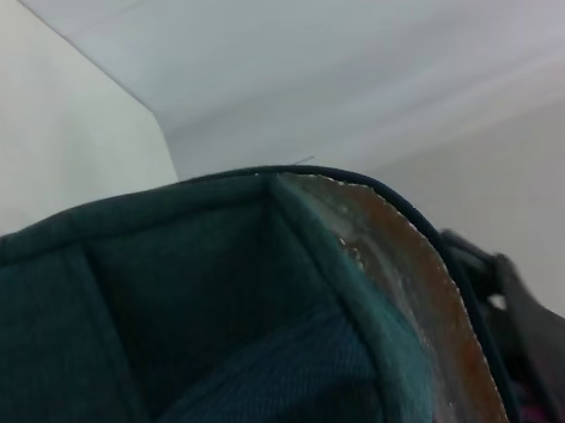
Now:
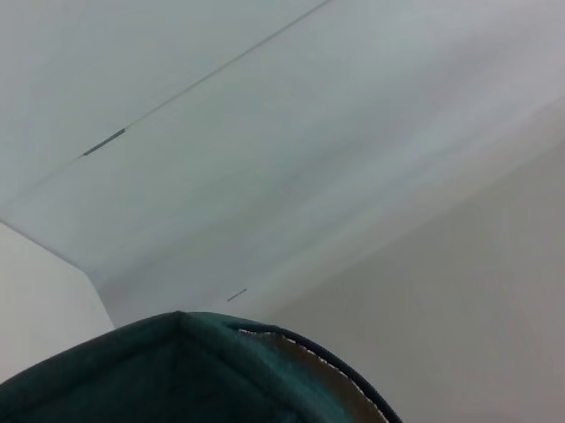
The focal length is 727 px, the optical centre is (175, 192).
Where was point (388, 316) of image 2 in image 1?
[453, 204]
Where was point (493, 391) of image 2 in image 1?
[544, 295]
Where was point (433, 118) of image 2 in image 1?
[561, 3]
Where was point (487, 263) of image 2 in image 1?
out of view
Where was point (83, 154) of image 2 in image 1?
out of view
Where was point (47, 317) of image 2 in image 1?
[110, 154]
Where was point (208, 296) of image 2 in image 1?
[273, 157]
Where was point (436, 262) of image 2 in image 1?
[517, 158]
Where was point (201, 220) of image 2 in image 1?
[282, 78]
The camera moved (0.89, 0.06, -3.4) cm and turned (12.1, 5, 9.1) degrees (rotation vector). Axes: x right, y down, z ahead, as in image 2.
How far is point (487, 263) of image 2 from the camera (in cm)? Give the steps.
Match in image 1: out of view, so can't triangulate
Estimated depth ≈ 158.3 cm
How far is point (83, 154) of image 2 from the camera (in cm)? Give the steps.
Match in image 1: out of view, so can't triangulate
Estimated depth ≈ 64.7 cm
